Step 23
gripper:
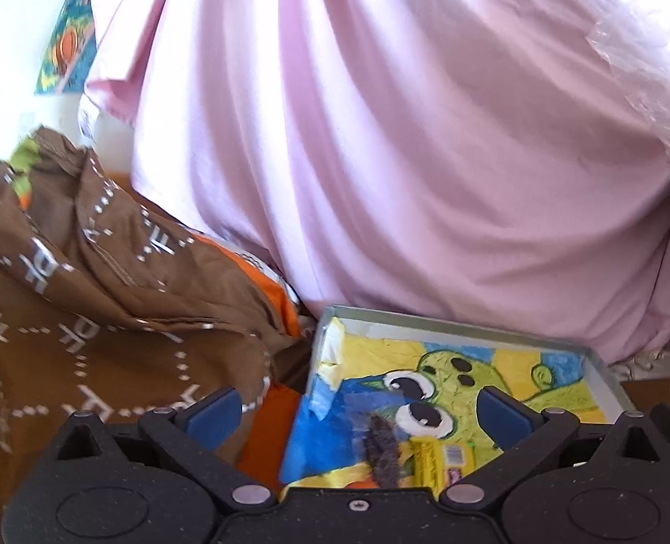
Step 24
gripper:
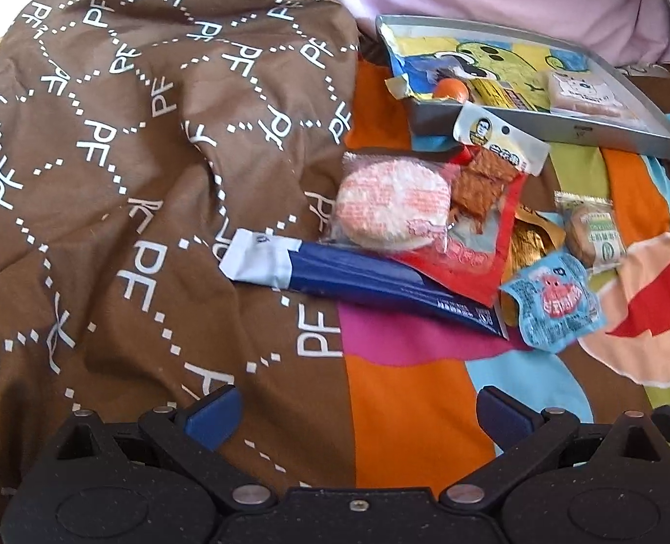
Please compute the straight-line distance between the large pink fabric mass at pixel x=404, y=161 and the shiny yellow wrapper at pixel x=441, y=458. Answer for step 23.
Approx. 31.0 cm
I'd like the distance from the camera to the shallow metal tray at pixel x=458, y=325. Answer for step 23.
Approx. 39.0 cm
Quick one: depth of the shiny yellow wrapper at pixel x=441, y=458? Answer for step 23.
Approx. 25.3 cm
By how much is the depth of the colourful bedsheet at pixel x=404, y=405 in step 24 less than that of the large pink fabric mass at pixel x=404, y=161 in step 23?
23.4 cm
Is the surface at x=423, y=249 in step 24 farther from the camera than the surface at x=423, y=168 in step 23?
No
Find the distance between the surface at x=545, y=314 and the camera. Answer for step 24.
Approx. 20.1 cm
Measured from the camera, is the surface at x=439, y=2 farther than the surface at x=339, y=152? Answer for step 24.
Yes
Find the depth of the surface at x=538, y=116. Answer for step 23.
Approx. 37.5 cm
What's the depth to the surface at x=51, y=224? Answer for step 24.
Approx. 16.7 cm
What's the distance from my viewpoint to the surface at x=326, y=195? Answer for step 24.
Approx. 26.1 cm
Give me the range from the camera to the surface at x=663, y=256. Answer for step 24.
Approx. 23.6 cm
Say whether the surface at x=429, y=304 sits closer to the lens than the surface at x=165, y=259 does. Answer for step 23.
No
